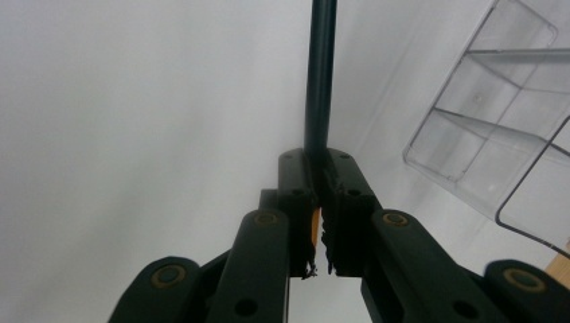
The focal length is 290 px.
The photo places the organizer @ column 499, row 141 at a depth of 20.9 cm.
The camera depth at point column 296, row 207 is 7.5 cm.
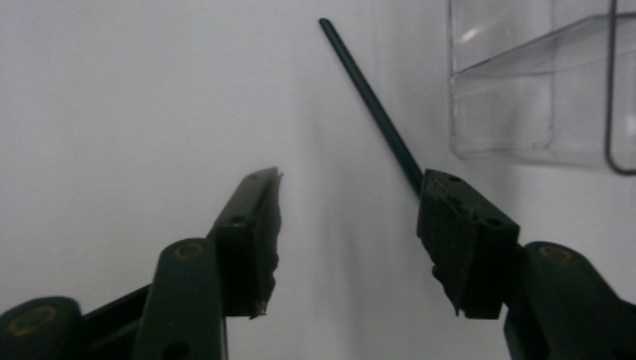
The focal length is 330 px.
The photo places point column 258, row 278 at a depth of 7.5 cm.
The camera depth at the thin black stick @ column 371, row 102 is 16.4 cm.
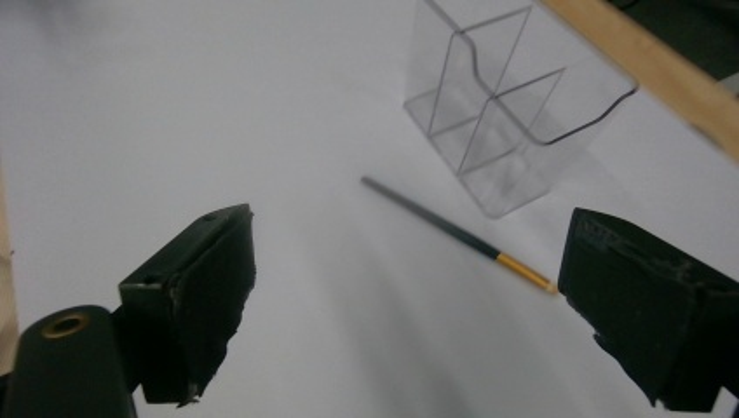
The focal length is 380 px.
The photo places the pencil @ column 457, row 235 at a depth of 26.1 cm.
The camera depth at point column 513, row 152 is 21.3 cm.
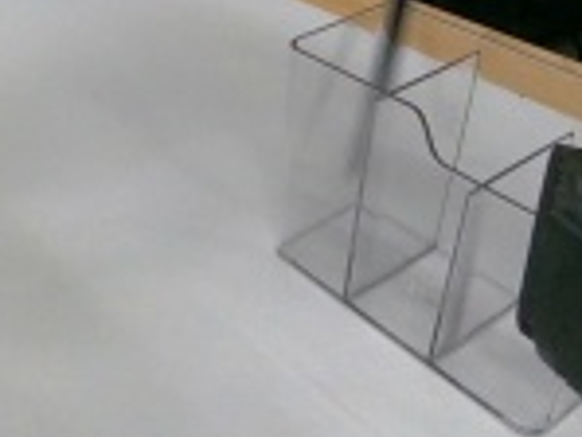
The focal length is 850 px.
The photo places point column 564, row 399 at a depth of 32.7 cm.
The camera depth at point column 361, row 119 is 30.7 cm.
